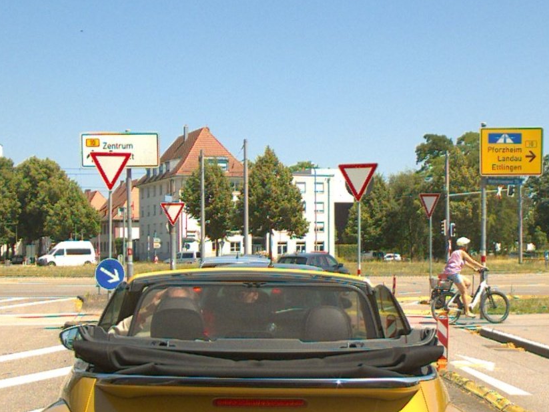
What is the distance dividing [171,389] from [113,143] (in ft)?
73.4

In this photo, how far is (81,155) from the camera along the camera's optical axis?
2493 centimetres

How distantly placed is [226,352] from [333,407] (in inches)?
18.2

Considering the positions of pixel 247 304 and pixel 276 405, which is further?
pixel 247 304

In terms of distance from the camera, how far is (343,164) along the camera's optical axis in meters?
21.7

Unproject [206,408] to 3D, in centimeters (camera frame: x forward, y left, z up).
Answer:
(342, 22, -62)

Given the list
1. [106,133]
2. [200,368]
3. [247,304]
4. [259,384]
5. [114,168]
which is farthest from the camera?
[106,133]

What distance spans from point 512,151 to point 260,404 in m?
23.2

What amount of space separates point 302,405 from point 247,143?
7341 centimetres

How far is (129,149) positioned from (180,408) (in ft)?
73.3

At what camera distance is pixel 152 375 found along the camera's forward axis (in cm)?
358

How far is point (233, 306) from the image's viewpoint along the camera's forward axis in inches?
182

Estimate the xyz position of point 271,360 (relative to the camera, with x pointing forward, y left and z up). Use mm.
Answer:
(3688, 10, -507)

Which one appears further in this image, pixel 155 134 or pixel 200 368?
pixel 155 134

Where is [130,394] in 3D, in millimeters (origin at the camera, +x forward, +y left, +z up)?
(3477, 469, -584)

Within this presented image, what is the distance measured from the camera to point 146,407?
3.46 metres

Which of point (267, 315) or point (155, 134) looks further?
point (155, 134)

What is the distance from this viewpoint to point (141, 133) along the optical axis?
83.7 ft

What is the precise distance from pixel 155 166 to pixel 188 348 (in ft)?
72.0

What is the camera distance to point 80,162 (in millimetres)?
24771

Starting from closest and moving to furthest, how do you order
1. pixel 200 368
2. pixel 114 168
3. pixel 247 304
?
1. pixel 200 368
2. pixel 247 304
3. pixel 114 168

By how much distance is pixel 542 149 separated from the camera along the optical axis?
92.3 ft

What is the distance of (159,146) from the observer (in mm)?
25624
